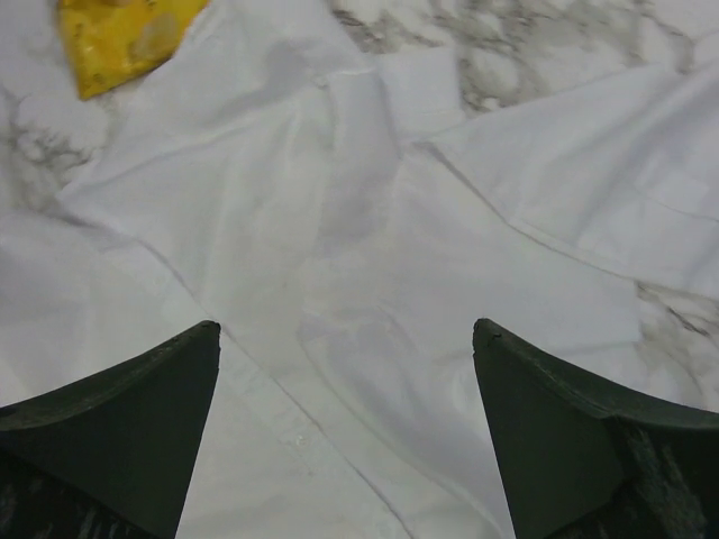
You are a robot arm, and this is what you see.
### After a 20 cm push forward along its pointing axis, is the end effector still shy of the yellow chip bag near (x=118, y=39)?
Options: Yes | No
Yes

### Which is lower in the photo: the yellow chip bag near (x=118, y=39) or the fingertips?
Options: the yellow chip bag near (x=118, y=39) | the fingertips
the fingertips

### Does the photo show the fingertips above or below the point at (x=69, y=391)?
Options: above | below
above

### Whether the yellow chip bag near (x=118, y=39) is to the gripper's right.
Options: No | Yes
No

